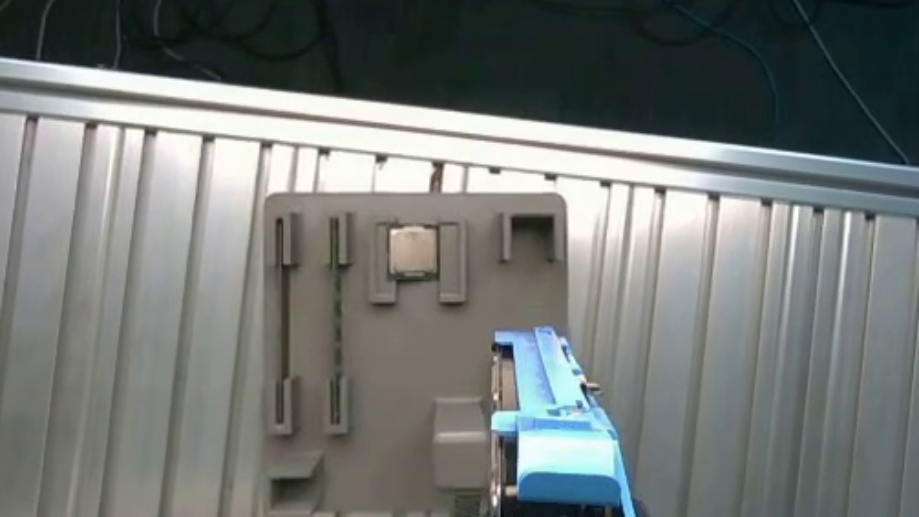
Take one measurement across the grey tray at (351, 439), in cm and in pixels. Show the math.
True span ≈ 21.7 cm
Edge pixels: (414, 194), (414, 510)
Apparent span = 510 − 194 = 316 px
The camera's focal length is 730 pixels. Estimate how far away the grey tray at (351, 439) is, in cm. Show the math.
Distance from the camera = focal length × true span ÷ apparent span = 730 × 21.7 ÷ 316 = 50.1 cm
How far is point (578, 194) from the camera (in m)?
0.52
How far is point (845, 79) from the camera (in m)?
1.40
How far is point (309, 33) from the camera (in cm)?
133.4
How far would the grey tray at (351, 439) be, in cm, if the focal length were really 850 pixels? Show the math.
Distance from the camera = focal length × true span ÷ apparent span = 850 × 21.7 ÷ 316 = 58.4 cm
